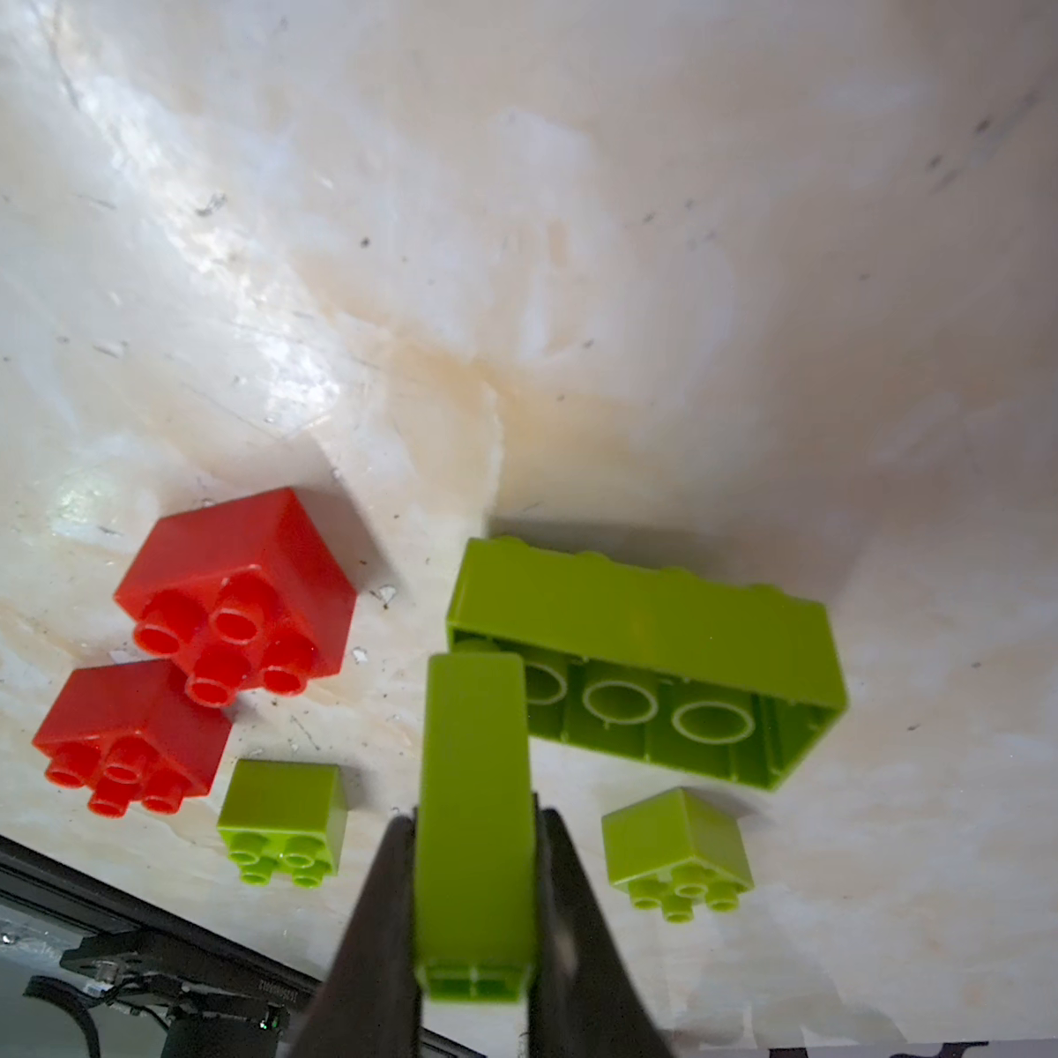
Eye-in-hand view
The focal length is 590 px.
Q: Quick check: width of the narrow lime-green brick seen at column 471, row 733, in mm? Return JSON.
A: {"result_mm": 15}
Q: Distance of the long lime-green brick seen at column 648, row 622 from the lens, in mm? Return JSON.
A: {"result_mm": 102}
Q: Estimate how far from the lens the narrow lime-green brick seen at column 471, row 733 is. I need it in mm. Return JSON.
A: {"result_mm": 86}
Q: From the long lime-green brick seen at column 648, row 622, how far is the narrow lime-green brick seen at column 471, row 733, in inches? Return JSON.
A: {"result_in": 1.5}
